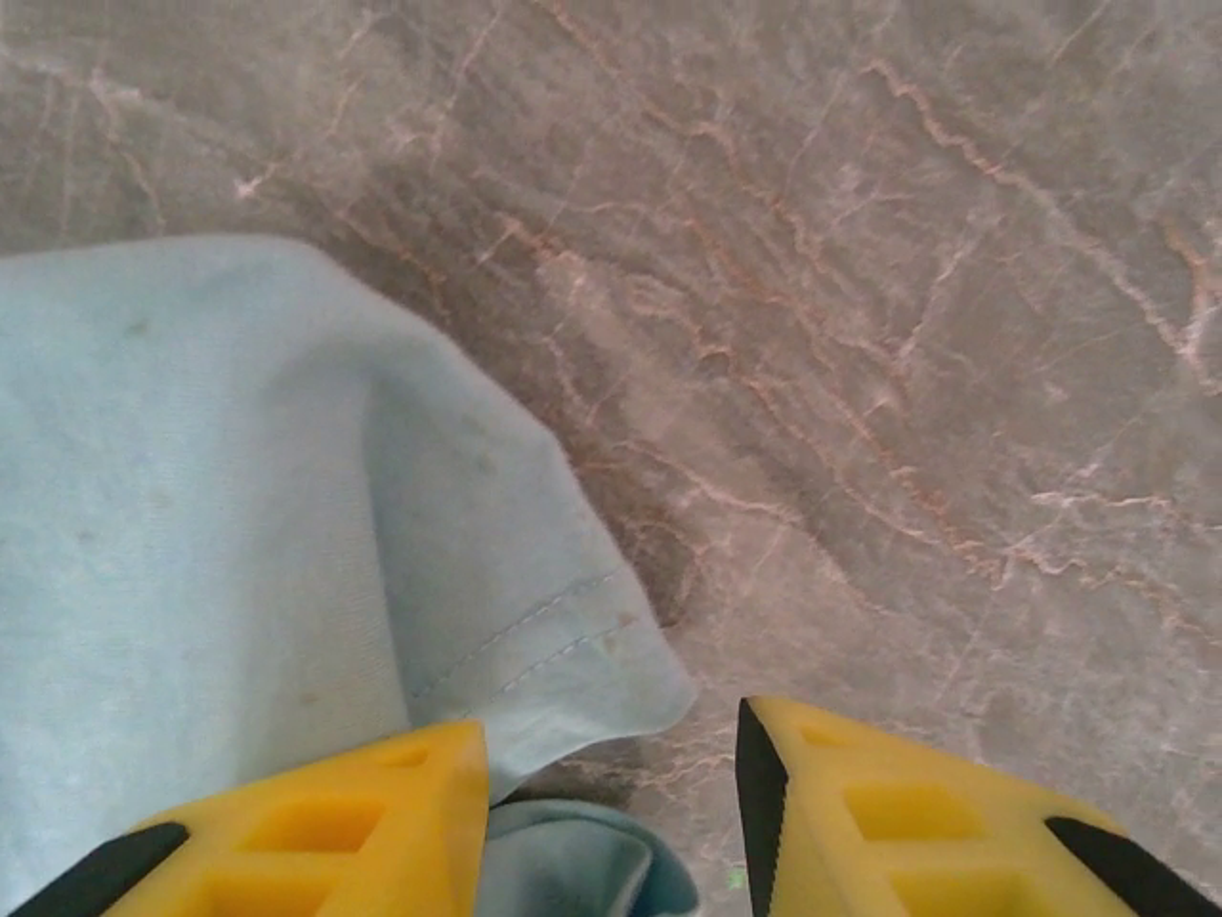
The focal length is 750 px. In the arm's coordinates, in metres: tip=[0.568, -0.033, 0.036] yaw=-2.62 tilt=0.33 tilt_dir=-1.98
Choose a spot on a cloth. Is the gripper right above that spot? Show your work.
Cloth: at (294, 543)
Spot straight below the gripper: (590, 691)
Error right in the image ≈ -0.036 m
Error up in the image ≈ 0.026 m
Image right, in the arm's axes = (cos(yaw), sin(yaw)) = (cos(-2.62), sin(-2.62)) = (-0.867, -0.498)
Image up, in the arm's axes = (-sin(yaw), cos(yaw)) = (0.498, -0.867)
Move = error right × image right + error up × image up = -0.036 × (-0.867, -0.498) + 0.026 × (0.498, -0.867) = (0.044, -0.005) m
New position = tip + move = (0.568, -0.033) + (0.044, -0.005) = (0.612, -0.038) m
Distance to move = √(0.044² + (-0.005)²) = 0.044 m
Lined up (within 0.02 m)? 0.044 ≥ 0.02, so no
